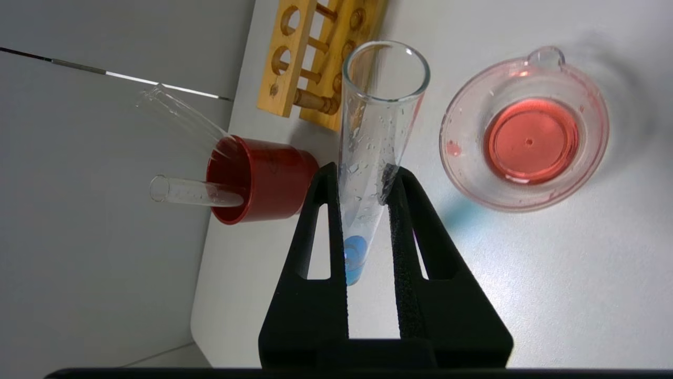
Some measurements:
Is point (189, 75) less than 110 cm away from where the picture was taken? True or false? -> True
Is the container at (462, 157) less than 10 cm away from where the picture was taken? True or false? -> False
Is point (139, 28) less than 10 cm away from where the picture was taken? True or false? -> False
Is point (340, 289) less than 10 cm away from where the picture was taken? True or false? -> True
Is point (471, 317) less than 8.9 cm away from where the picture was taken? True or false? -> True
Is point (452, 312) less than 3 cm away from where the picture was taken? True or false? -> False
